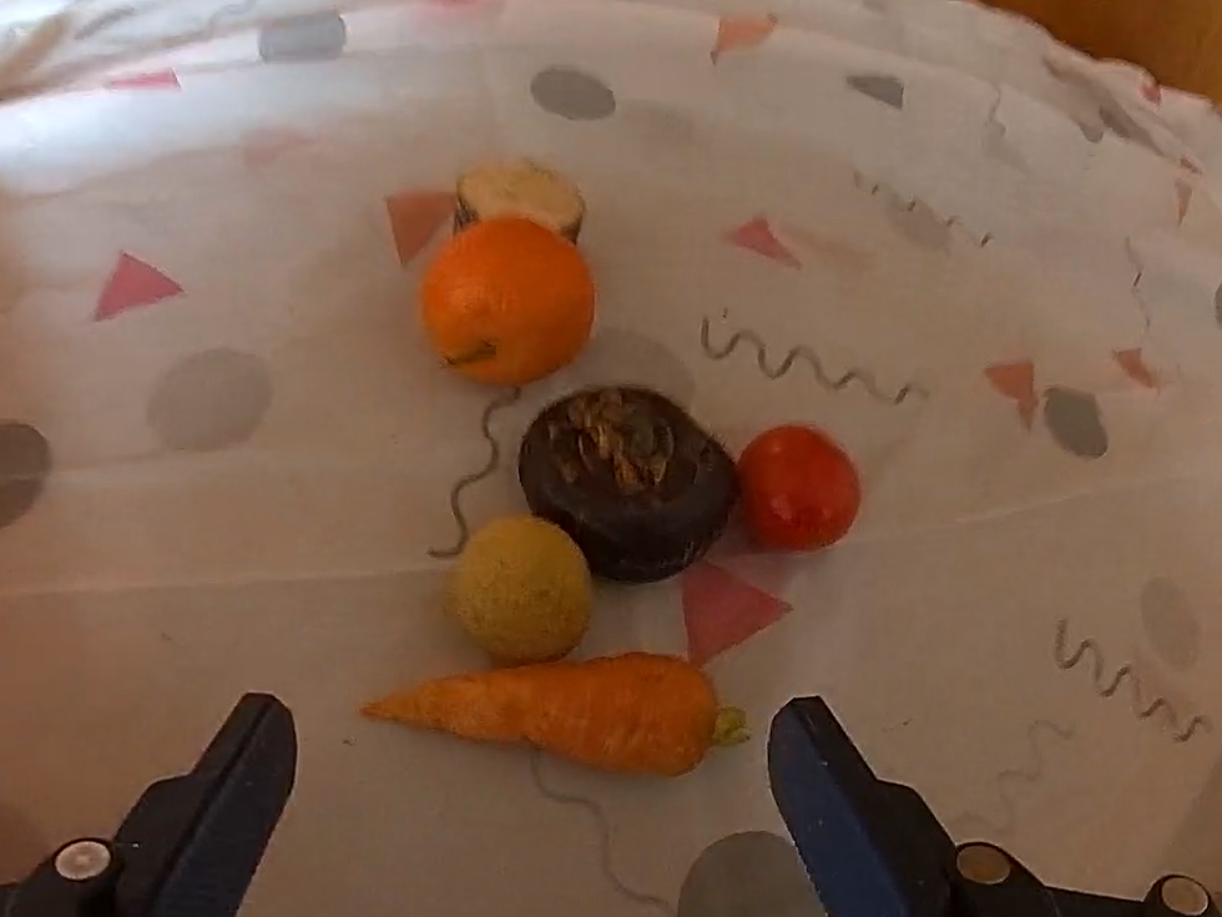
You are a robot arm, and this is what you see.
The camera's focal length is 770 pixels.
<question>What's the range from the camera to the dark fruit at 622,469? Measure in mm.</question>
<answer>Approximately 147 mm</answer>
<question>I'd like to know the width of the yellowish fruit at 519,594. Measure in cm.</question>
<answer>Approximately 2.5 cm</answer>
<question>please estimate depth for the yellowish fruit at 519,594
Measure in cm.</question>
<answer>Approximately 13.4 cm</answer>
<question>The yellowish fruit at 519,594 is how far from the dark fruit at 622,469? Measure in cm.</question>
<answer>Approximately 3.3 cm</answer>
